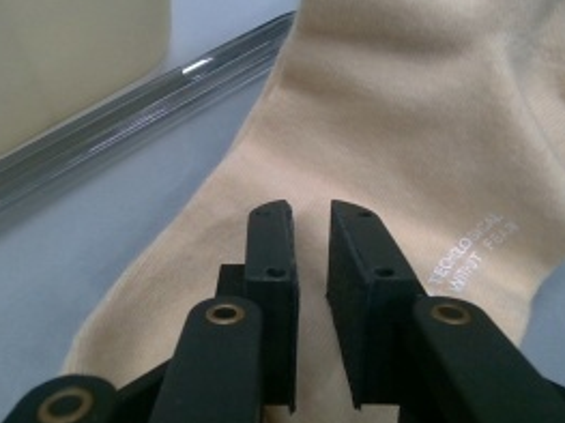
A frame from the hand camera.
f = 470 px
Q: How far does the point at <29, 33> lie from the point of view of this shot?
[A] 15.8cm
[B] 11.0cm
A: [B]
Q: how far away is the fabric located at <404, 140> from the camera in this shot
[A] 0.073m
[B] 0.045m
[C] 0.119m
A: [C]
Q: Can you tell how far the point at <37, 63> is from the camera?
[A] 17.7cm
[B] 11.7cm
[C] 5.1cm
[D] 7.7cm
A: [B]
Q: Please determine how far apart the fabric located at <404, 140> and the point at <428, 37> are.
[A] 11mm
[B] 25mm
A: [B]
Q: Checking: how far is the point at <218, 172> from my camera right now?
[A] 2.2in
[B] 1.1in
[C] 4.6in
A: [C]
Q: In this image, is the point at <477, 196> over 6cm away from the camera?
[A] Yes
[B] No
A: [A]
